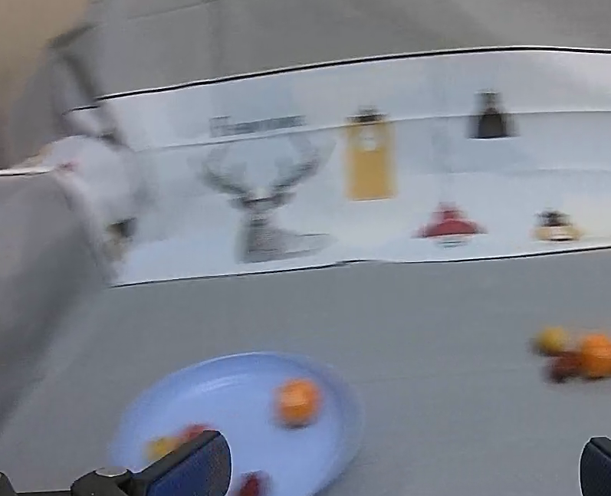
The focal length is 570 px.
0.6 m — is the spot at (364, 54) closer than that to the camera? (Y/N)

N

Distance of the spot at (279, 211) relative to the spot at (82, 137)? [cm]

Roughly 33.7 cm

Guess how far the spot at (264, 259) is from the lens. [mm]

Roughly 732 mm

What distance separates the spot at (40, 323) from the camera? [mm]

Roughly 586 mm

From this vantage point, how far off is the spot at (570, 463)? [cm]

Roughly 36.1 cm

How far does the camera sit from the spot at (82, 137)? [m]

Roughly 0.829 m

